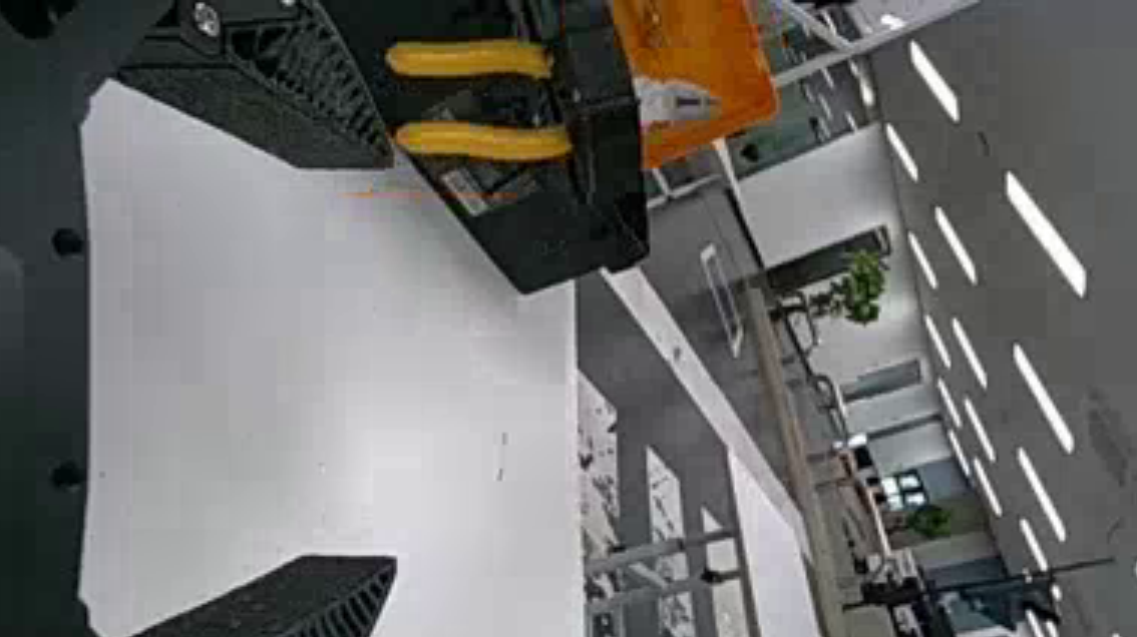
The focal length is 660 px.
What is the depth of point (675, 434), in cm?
366.7
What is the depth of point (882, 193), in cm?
921.3
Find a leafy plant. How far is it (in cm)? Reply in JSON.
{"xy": [849, 298], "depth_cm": 893.7}
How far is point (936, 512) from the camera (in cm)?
1186.4
